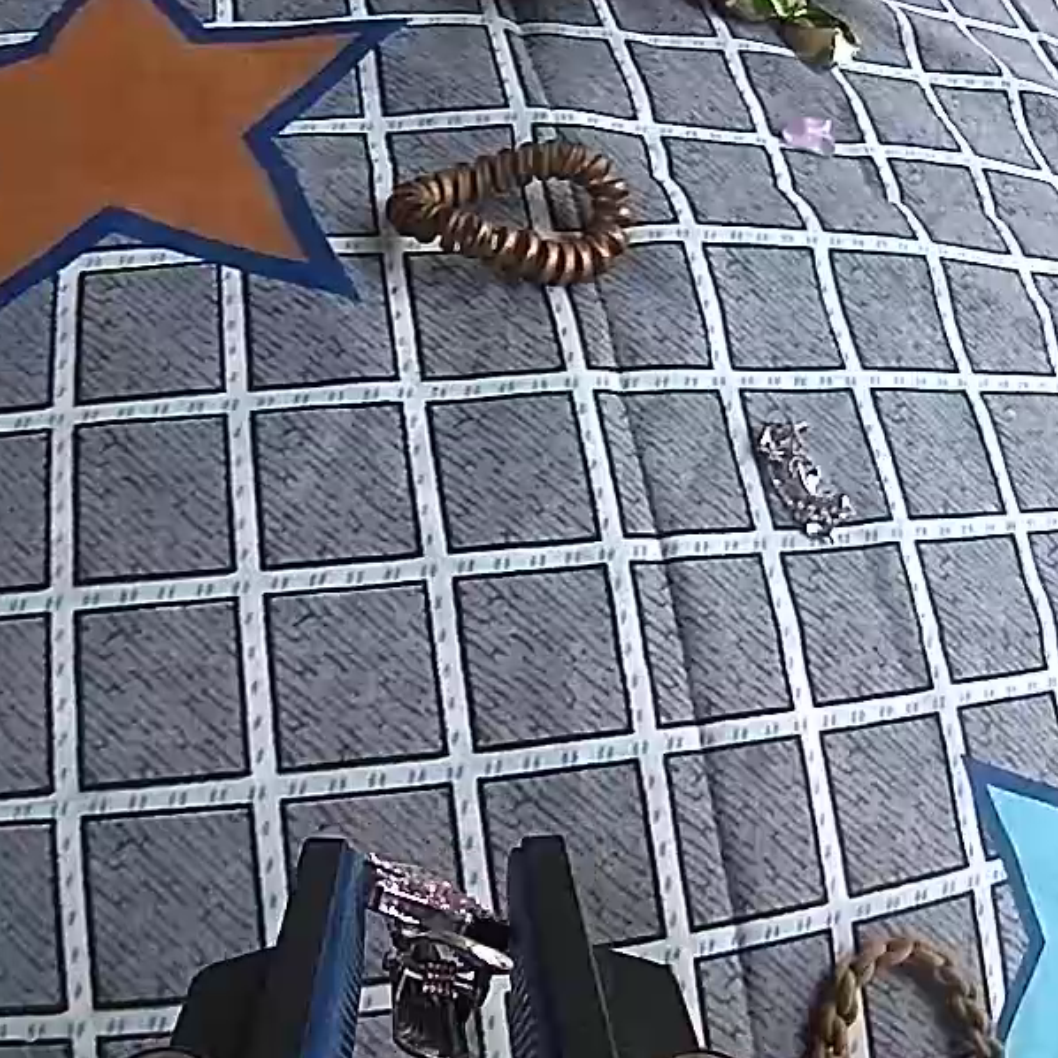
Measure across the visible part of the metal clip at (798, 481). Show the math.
Actual size ~ 3.2 cm
Endpoints: (763, 423), (831, 535)
Size in pixels = sqrt((831 - 763)**2 + (535 - 423)**2) = 131 px
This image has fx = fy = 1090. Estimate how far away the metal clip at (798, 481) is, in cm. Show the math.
Depth = focal length * actual size / size in pixels = 1090 * 3.2 / 131 = 26.6 cm
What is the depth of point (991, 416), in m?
0.274
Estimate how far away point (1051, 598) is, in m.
0.255
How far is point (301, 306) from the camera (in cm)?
25.1
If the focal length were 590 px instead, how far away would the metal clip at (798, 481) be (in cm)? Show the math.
Depth = focal length * actual size / size in pixels = 590 * 3.2 / 131 = 14.4 cm
